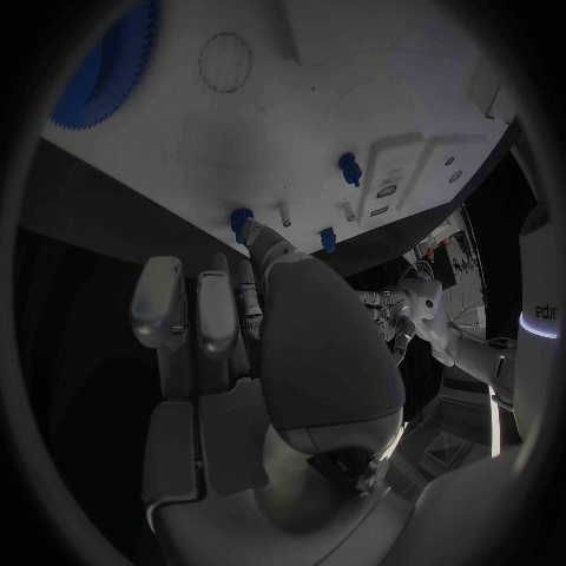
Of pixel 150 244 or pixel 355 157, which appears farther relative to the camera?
pixel 150 244

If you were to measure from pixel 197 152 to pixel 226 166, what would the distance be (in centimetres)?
2.2

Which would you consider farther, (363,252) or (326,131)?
(363,252)

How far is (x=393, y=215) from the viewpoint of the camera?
0.203 meters

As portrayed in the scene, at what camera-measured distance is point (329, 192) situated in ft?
0.465

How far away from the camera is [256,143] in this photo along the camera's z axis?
82mm

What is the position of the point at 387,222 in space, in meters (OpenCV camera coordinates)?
(0.183, -0.083, 0.224)

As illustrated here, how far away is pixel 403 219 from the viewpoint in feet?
0.764

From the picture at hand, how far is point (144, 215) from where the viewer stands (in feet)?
0.323

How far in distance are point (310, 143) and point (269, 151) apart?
0.094 feet

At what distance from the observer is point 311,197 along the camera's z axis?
143mm

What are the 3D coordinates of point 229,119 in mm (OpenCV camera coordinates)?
(-27, -70, 64)

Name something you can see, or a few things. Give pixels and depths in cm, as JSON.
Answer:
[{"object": "blue peg", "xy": [241, 218], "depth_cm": 12.9}]

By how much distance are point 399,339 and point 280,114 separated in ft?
0.973

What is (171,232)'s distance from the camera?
0.131 m

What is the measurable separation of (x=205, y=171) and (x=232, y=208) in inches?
1.62

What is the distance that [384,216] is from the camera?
0.201m

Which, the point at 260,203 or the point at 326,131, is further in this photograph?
the point at 260,203
